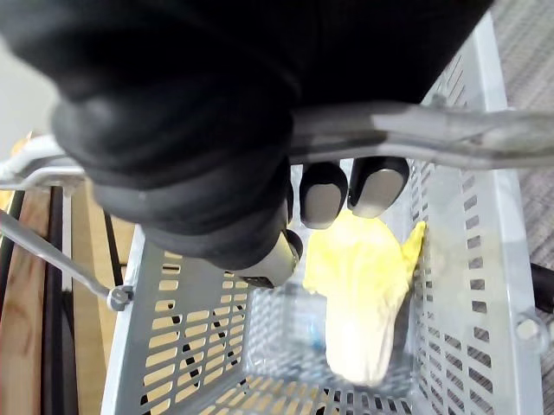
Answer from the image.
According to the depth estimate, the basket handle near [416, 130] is 6.9 cm from the camera.
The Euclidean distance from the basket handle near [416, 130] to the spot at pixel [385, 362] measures 26.4 cm.
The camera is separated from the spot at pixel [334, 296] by 28.7 cm.
